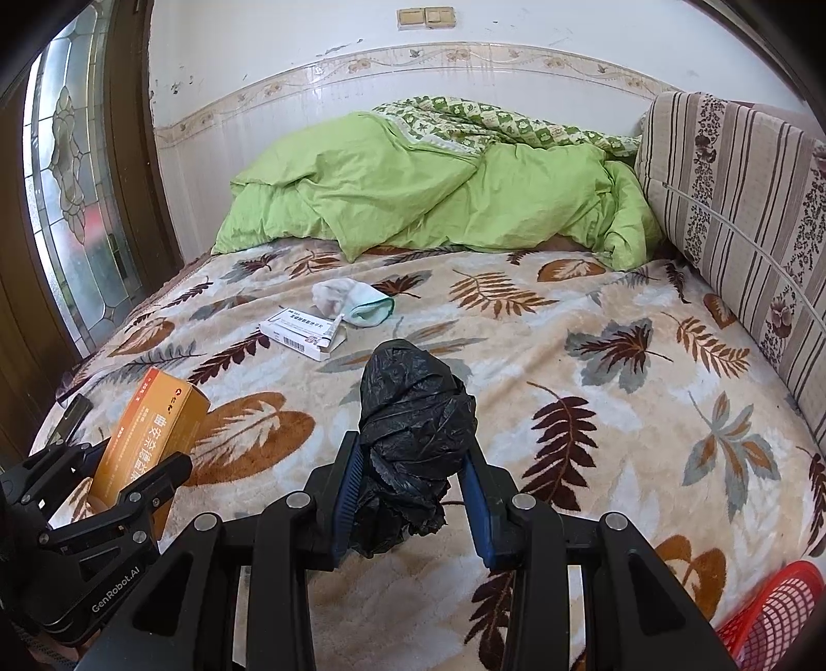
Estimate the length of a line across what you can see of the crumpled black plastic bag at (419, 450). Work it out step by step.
Physical size ≈ 3.6 cm
Endpoints: (360, 446), (465, 454)
Size in pixels = √((465 − 360)² + (454 − 446)²) = 105 px
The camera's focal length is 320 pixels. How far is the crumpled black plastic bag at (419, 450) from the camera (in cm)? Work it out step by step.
Distance from the camera = focal length × physical size / size in pixels = 320 × 3.6 / 105 = 11.0 cm
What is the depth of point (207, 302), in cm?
52.1
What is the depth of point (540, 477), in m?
0.197
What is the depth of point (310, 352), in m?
0.345
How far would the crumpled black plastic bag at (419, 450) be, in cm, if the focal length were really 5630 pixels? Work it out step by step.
Distance from the camera = focal length × physical size / size in pixels = 5630 × 3.6 / 105 = 193.0 cm
